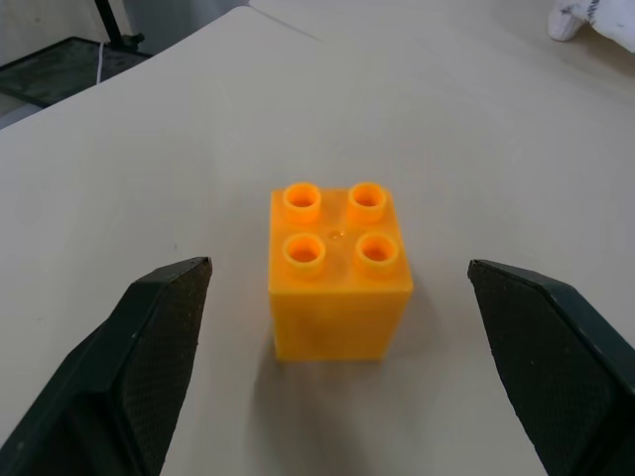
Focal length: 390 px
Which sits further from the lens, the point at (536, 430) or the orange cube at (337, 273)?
It would be the orange cube at (337, 273).
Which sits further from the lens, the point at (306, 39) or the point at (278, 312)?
It would be the point at (306, 39).
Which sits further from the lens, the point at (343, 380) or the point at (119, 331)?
It would be the point at (343, 380).
